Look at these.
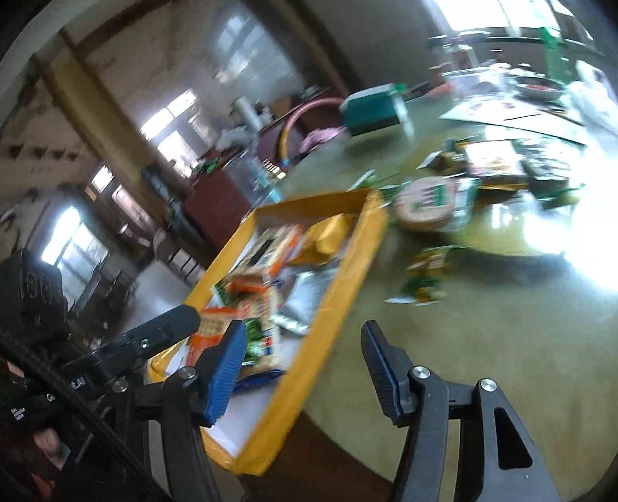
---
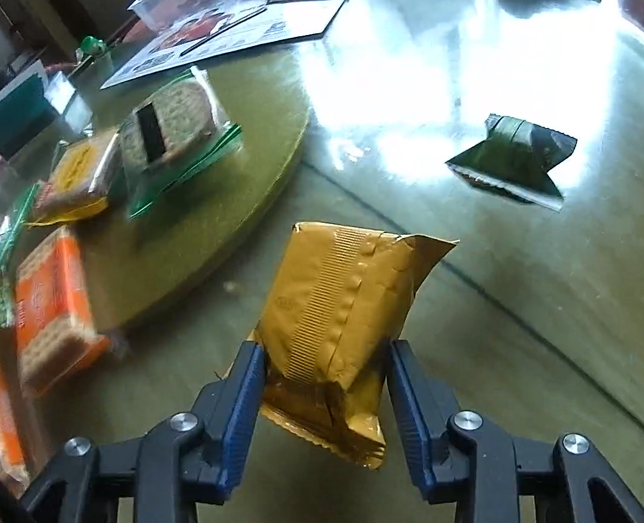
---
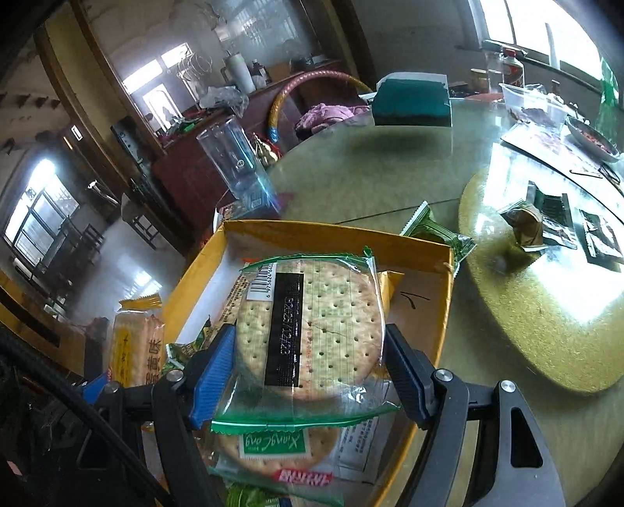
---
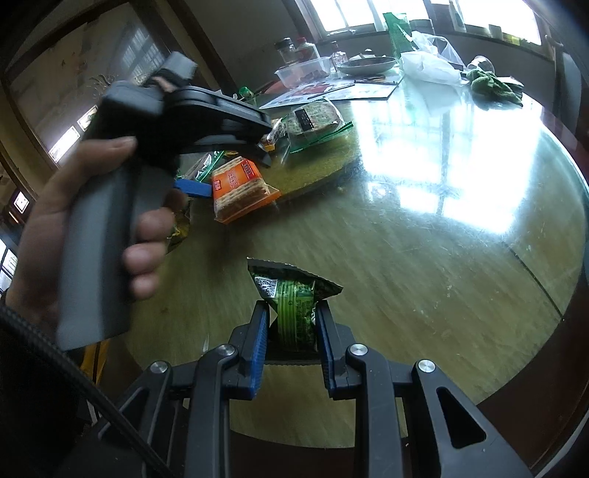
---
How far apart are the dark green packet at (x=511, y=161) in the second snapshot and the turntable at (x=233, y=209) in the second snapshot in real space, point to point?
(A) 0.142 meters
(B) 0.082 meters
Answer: A
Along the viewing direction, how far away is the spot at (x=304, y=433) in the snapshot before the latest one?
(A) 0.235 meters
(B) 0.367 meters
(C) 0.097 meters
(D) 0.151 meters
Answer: C
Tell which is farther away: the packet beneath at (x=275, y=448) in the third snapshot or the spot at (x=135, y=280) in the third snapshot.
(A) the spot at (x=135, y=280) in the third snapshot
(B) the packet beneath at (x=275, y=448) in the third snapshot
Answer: A
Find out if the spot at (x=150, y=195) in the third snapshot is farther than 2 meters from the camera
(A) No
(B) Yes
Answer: A
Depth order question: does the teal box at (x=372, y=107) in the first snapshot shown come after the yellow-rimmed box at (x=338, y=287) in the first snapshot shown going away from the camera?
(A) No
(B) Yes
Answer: B
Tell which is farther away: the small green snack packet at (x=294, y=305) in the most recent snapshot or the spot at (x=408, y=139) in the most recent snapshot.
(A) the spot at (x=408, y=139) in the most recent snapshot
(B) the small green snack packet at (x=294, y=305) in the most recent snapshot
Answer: A
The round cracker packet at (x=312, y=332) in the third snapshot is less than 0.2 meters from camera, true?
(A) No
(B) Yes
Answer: B
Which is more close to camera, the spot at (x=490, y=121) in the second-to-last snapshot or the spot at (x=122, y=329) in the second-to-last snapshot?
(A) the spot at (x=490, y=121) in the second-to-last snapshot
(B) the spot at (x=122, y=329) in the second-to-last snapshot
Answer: B
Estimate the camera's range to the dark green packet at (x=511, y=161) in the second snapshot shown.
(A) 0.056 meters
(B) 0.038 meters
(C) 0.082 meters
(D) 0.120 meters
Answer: D
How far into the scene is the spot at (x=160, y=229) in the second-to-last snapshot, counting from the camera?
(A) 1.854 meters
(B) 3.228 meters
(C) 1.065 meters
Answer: C
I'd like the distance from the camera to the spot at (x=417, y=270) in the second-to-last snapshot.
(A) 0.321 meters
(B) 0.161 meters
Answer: B
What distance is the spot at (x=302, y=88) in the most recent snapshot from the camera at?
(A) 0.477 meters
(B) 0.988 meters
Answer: A
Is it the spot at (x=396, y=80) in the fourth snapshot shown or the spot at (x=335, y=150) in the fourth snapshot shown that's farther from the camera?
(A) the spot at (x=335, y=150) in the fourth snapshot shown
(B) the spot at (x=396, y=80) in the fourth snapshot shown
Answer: B
